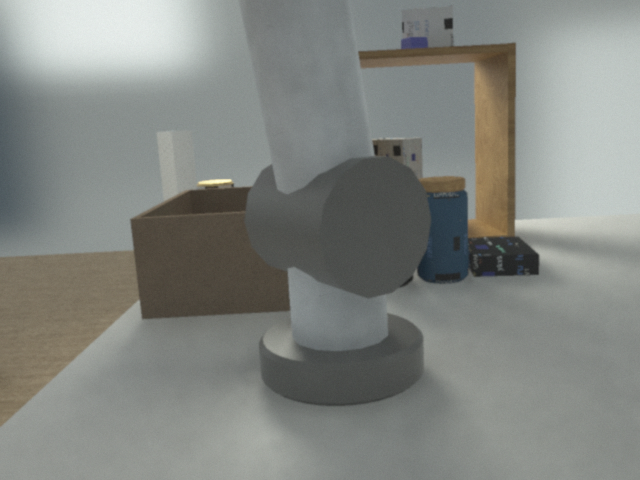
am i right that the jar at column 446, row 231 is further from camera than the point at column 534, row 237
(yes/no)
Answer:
no
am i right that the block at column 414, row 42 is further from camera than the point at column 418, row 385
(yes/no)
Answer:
yes
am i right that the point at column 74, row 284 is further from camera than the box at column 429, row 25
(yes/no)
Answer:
yes
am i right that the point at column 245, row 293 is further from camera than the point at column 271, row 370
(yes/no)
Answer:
yes
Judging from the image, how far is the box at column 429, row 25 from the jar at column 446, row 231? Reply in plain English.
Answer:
Roughly 444 mm in a straight line.
